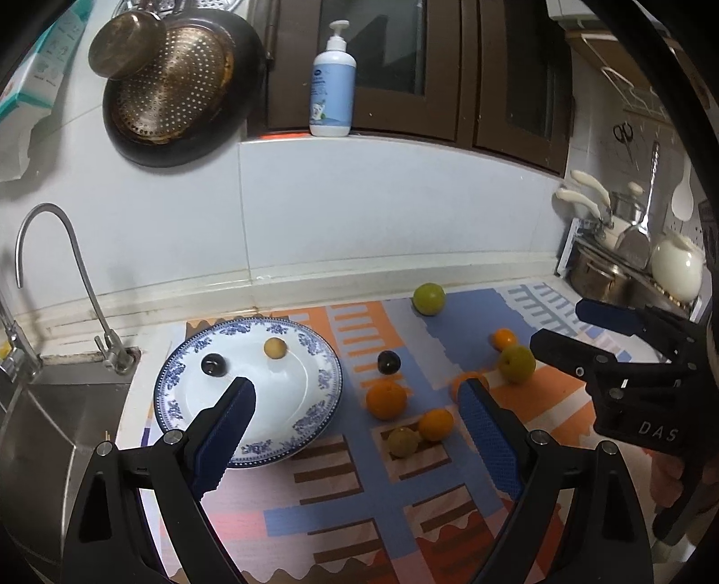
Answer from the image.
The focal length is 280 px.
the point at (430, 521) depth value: 169 millimeters
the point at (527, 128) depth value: 440 millimeters
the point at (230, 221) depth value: 340 millimeters
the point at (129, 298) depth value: 332 millimeters
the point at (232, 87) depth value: 214 millimeters
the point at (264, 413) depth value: 254 millimeters
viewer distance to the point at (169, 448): 61 millimeters
